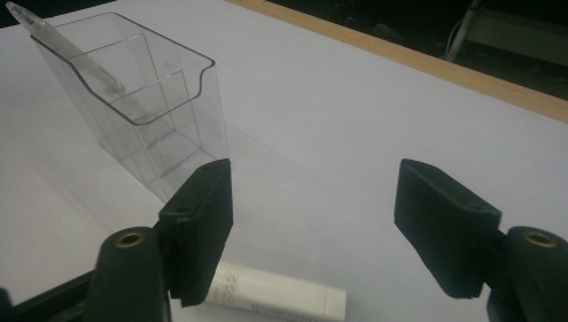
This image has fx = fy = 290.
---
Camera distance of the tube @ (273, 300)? Estimated at 160 mm.
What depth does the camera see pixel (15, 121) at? I'd estimate 290 mm.
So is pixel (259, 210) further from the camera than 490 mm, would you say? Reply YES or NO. NO
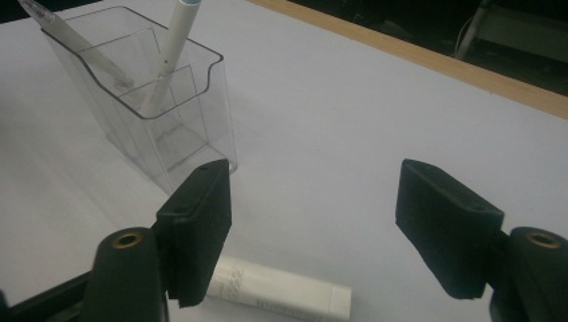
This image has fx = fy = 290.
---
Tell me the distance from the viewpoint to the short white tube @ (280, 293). About 161 mm.
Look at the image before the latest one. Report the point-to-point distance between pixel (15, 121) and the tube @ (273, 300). It comes to 316 mm.
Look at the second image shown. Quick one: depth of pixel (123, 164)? I'd say 252 mm.
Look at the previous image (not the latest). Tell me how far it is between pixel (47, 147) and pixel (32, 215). It's about 78 mm.
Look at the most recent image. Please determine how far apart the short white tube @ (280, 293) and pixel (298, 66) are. Somewhere around 291 mm.
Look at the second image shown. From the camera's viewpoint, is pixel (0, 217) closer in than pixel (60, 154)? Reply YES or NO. YES
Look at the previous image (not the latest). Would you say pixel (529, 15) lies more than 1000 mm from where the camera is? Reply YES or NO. YES
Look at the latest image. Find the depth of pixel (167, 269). 65 mm or so.
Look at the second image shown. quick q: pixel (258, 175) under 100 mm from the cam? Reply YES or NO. NO
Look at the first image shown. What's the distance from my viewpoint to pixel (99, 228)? Maybe 211 mm.
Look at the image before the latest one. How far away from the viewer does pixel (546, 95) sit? 383 mm, roughly.
